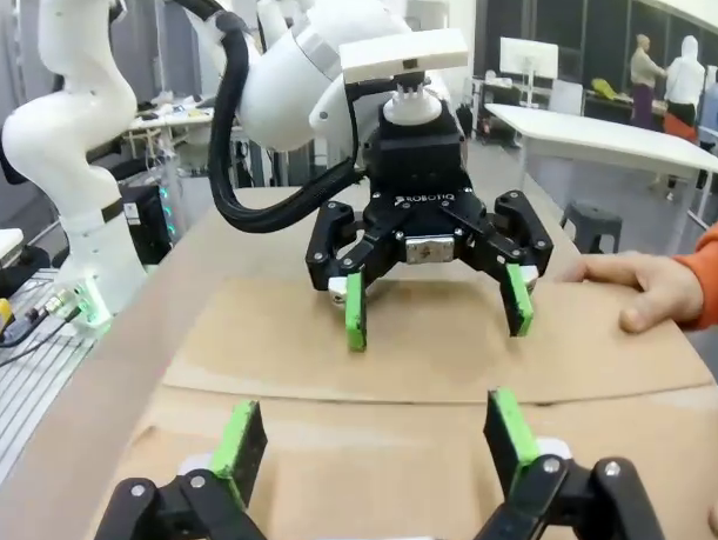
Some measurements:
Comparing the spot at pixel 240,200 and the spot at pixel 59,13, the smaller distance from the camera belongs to the spot at pixel 59,13.
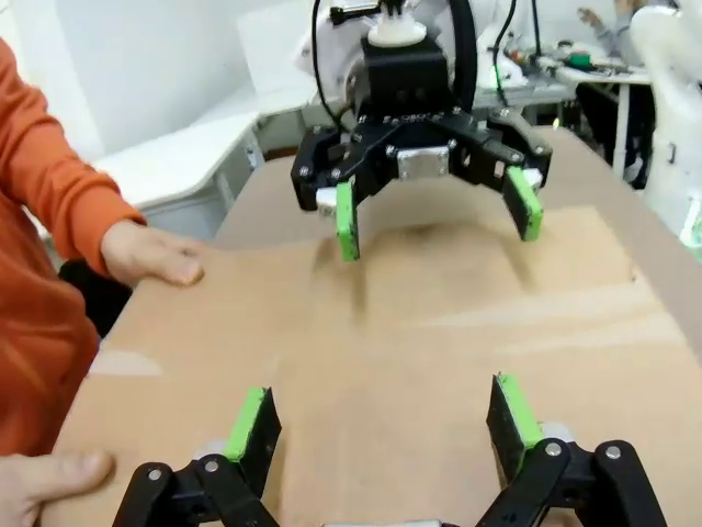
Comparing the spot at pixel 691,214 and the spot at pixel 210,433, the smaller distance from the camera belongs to the spot at pixel 210,433.
